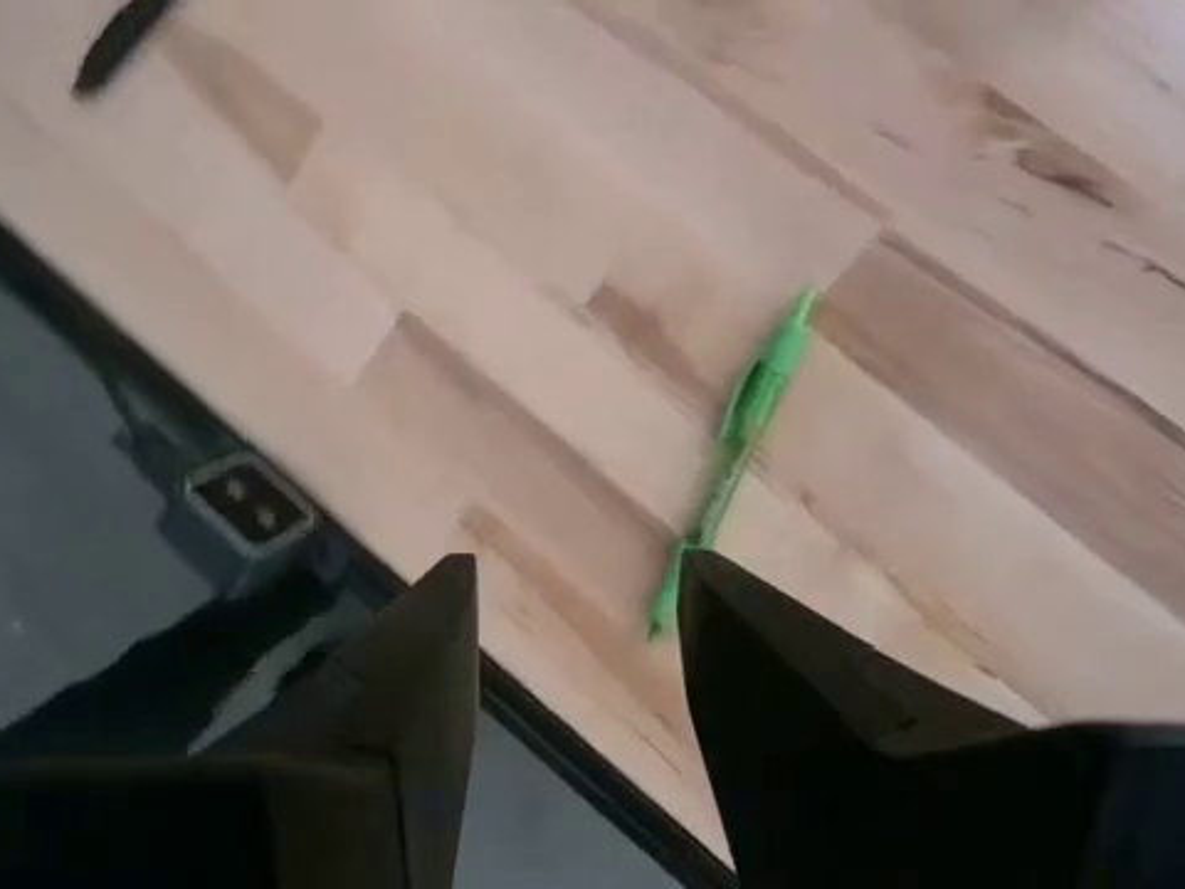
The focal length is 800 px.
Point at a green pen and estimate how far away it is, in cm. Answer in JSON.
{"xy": [756, 398], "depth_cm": 27.8}
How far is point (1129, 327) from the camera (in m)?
0.245
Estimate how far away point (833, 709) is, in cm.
6.3
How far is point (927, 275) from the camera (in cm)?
26.0
